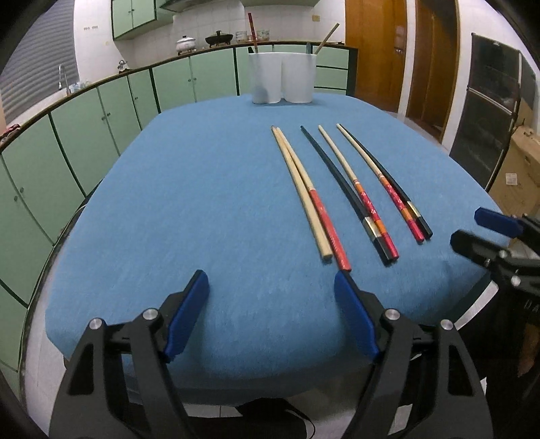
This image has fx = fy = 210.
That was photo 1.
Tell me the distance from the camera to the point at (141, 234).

15.2cm

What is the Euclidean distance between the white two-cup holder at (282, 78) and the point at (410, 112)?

285.7cm

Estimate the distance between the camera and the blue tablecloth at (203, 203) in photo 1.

17.6cm

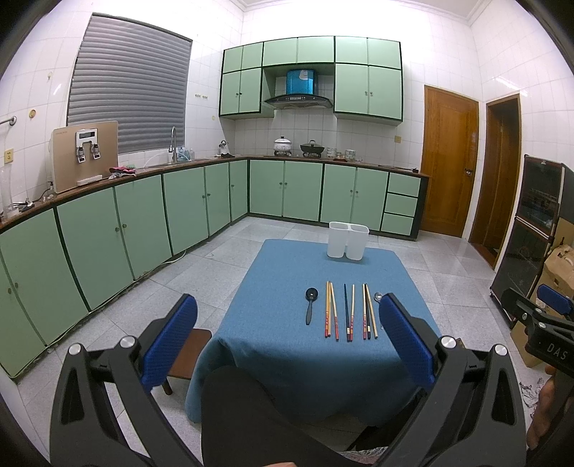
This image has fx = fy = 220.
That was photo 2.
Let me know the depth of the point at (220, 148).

269.8cm

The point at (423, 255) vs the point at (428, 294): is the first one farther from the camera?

yes

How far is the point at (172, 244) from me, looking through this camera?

163.3cm

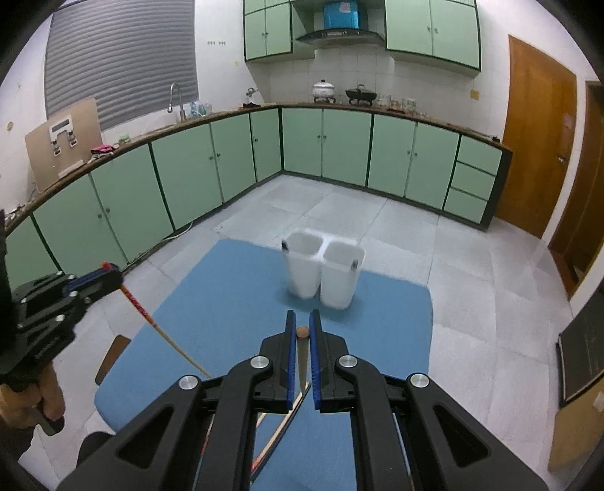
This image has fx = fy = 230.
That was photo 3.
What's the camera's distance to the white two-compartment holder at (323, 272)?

41.3cm

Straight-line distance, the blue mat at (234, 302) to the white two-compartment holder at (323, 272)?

20.5cm

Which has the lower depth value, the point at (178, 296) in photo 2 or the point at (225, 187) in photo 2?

the point at (178, 296) in photo 2

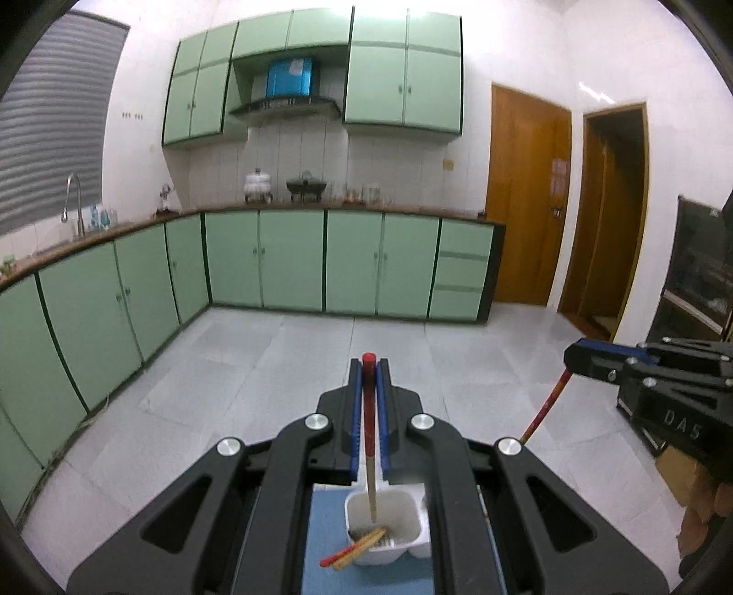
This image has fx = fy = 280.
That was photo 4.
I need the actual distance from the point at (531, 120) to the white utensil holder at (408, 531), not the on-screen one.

282.1cm

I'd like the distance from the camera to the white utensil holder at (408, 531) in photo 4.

20.4cm

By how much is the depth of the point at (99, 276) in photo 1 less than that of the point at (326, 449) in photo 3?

13.4cm

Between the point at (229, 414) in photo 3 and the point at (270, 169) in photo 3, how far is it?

236.8cm

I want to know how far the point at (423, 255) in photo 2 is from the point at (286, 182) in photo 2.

175.5cm

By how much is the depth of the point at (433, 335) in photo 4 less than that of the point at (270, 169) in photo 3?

36.2cm

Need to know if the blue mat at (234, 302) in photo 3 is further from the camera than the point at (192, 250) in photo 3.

no

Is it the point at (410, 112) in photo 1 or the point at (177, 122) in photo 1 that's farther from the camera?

the point at (410, 112) in photo 1

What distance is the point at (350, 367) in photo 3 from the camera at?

7.3cm

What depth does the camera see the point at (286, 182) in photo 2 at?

256.0cm

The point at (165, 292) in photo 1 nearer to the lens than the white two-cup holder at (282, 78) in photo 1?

yes

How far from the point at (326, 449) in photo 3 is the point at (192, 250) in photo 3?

143.1cm

